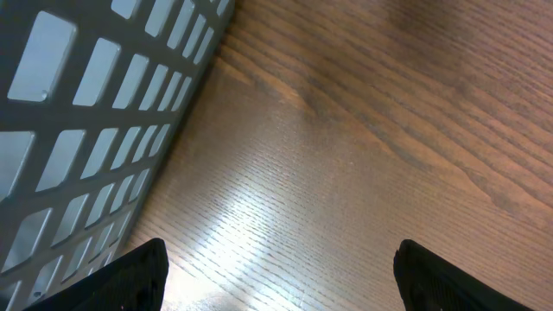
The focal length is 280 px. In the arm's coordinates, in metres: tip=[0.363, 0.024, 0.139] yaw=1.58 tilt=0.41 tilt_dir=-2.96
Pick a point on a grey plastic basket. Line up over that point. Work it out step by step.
Grey plastic basket: at (64, 187)
Going straight down, the gripper lands at: (289, 186)
Error right in the picture ≈ -0.090 m
Error up in the picture ≈ 0.018 m
Picture right, in the arm's axes = (cos(yaw), sin(yaw)) = (cos(1.58), sin(1.58)) = (-0.009, 1.000)
Picture up, in the arm's axes = (-sin(yaw), cos(yaw)) = (-1.000, -0.009)
Move = error right × picture right + error up × picture up = -0.090 × (-0.009, 1.000) + 0.018 × (-1.000, -0.009) = (-0.017, -0.090) m
Goal = tip + move = (0.363, 0.024) + (-0.017, -0.090) = (0.346, -0.066) m
Distance to move = √((-0.017)² + (-0.090)²) = 0.092 m
Lined up already (within 0.02 m)? 0.092 ≥ 0.02, so no
